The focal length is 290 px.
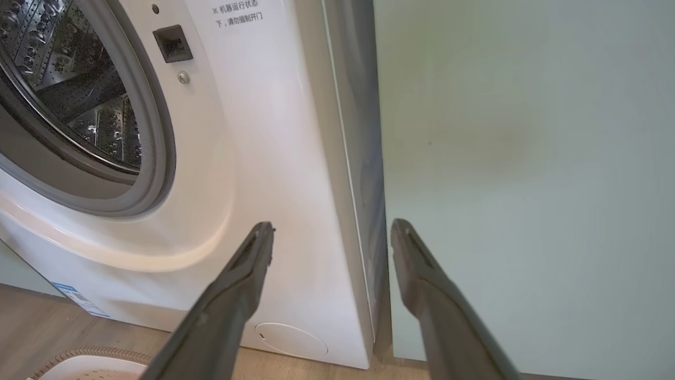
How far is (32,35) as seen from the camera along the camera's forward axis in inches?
16.67

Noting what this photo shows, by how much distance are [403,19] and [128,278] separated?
19.02 inches

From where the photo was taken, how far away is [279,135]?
20.3cm

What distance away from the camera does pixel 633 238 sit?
8.15 inches

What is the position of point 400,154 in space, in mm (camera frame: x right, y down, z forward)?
(43, -24, 201)

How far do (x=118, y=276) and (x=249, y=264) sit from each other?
0.461 m

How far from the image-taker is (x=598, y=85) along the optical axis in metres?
0.152

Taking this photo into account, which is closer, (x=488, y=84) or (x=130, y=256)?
(x=488, y=84)

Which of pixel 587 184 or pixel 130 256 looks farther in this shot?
pixel 130 256

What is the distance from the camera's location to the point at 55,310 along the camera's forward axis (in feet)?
2.186

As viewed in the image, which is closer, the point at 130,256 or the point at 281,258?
the point at 281,258

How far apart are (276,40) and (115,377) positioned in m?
0.534

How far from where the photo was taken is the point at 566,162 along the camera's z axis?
182 millimetres

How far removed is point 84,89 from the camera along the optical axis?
476 mm

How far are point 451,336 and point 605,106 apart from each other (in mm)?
173

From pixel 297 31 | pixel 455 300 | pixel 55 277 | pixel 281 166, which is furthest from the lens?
pixel 55 277

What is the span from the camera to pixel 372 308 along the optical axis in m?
0.387

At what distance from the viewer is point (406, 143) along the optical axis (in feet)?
0.640

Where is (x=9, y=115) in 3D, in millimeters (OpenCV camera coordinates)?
(-434, -99, 347)

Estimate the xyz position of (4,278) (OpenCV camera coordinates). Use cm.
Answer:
(-75.4, 20.1, 59.9)

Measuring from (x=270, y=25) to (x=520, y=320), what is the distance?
340 mm

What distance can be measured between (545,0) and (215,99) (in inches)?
8.22

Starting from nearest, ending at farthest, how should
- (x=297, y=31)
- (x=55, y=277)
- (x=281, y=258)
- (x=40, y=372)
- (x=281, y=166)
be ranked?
1. (x=297, y=31)
2. (x=281, y=166)
3. (x=281, y=258)
4. (x=40, y=372)
5. (x=55, y=277)
